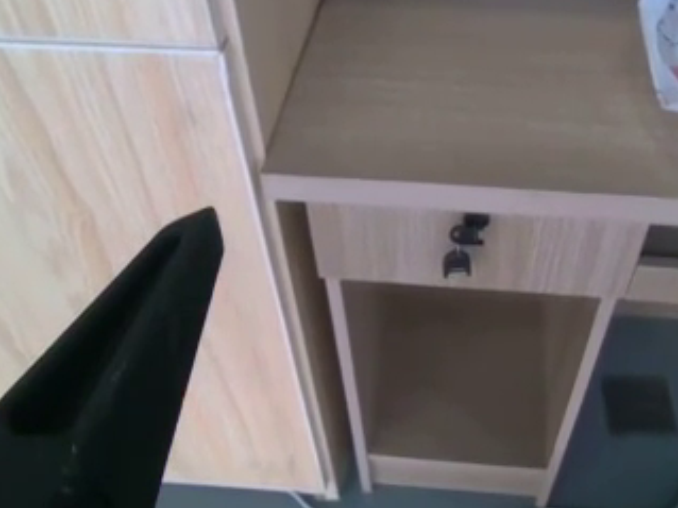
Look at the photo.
Query: Am I right that the spot at (149, 198) is closer to the camera than the spot at (390, 5), or not? Answer yes or no.
Result: Yes
Query: Am I right that the spot at (521, 373) is closer to the camera than the spot at (22, 185), or not? Answer yes or no.
Result: No
Query: Am I right that the spot at (574, 120) is closer to the camera than the spot at (230, 432), or not? Answer yes or no.
Result: Yes
